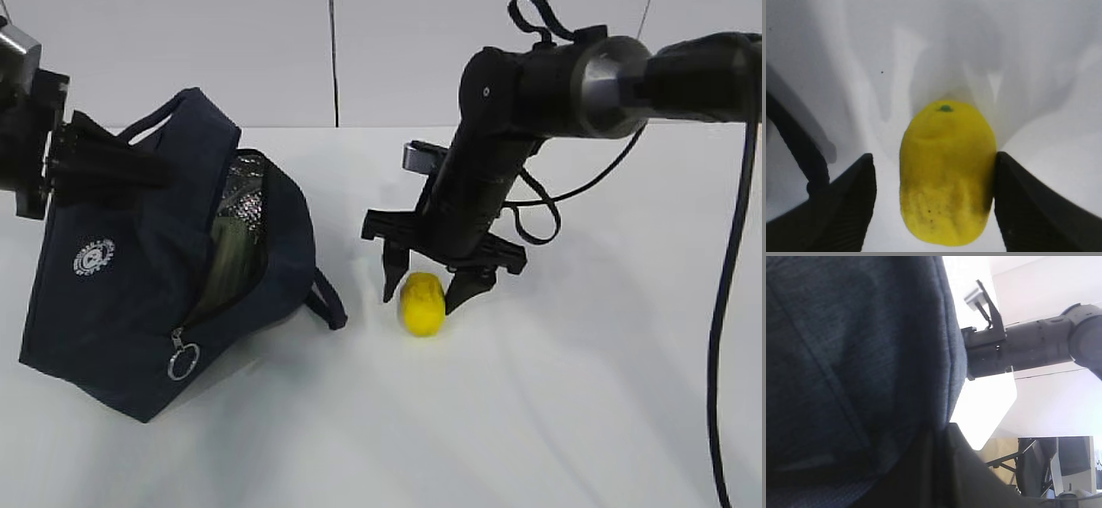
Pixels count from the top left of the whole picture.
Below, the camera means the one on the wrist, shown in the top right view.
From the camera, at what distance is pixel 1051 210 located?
0.075 meters

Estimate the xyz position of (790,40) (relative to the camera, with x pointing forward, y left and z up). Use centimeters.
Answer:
(15.2, 8.5, 4.5)

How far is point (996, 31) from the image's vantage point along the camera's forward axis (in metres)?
0.121

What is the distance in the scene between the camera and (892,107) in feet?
0.494

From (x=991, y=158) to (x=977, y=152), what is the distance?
0.011 metres

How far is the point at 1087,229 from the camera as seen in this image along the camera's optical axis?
65 mm

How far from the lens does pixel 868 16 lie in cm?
13.5

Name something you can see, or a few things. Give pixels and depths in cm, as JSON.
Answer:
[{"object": "lemon", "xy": [947, 173], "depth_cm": 10.7}]

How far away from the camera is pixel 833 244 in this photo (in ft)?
0.245

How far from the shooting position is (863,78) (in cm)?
14.9

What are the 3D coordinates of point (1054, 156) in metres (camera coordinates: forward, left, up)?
(0.136, -0.062, -0.021)

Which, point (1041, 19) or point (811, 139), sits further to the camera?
point (811, 139)

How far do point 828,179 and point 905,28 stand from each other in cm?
11.0

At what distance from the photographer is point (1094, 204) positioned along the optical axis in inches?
5.51

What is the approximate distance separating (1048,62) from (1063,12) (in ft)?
0.071

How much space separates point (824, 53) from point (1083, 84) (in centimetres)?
13.7

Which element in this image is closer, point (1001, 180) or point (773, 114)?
point (1001, 180)

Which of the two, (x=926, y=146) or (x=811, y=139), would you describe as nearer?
(x=926, y=146)
